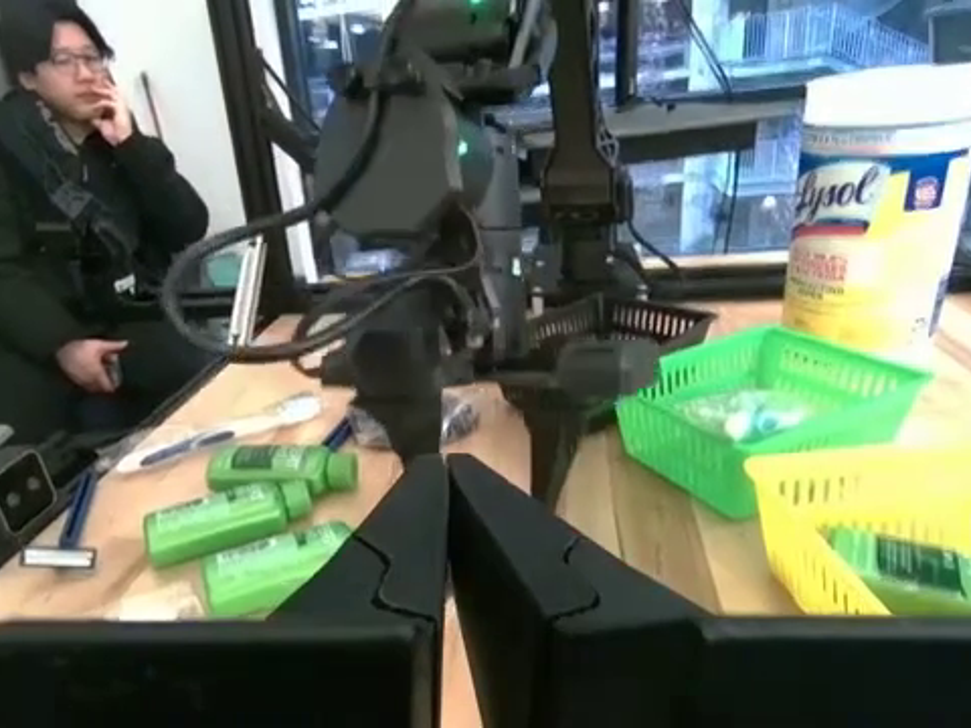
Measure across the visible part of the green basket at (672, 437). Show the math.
Physical size ≈ 15.7 cm
Edges: (649, 468), (861, 353)
Apparent size = sqrt((861 - 649)^2 + (468 - 353)^2) = 241 px
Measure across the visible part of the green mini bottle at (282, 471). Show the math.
Physical size ≈ 10.1 cm
Edges: (207, 471), (357, 471)
Apparent size = 357 - 207 = 150 px
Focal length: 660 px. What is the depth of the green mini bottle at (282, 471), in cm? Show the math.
Distance from the camera = focal length * physical size / apparent size = 660 * 10.1 / 150 = 44.4 cm
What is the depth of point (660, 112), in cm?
132.1
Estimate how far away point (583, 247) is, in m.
0.70
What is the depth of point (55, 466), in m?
0.46
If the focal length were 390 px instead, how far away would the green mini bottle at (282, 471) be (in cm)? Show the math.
Distance from the camera = focal length * physical size / apparent size = 390 * 10.1 / 150 = 26.3 cm
